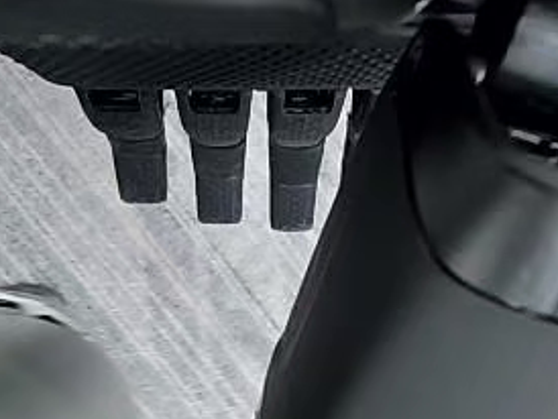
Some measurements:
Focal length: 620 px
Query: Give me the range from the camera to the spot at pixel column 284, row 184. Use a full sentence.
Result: The spot at pixel column 284, row 184 appears at a camera distance of 17.2 centimeters.
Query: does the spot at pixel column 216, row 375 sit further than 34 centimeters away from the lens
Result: yes
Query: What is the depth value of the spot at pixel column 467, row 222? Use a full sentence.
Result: The image puts the spot at pixel column 467, row 222 at a depth of 6.2 centimeters.
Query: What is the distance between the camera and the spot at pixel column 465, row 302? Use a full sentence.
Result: The z-distance from the camera to the spot at pixel column 465, row 302 is 6.5 centimeters.
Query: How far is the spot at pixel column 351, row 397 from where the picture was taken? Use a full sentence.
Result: The spot at pixel column 351, row 397 is at a depth of 7.7 centimeters.
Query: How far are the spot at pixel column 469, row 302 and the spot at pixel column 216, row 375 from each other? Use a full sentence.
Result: Taking depth into account, the spot at pixel column 469, row 302 and the spot at pixel column 216, row 375 are 64.7 centimeters apart.
